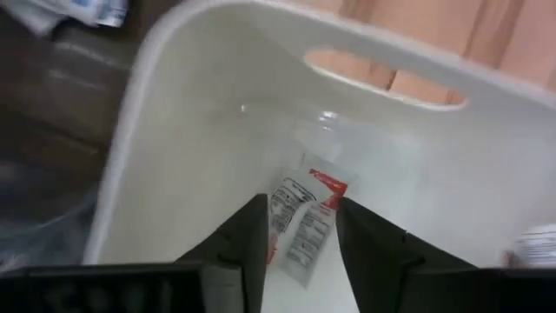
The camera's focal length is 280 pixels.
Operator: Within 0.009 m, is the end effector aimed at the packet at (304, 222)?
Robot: no
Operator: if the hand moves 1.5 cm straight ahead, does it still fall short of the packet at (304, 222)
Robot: yes
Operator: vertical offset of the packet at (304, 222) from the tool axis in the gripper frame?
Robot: down: 0.023 m
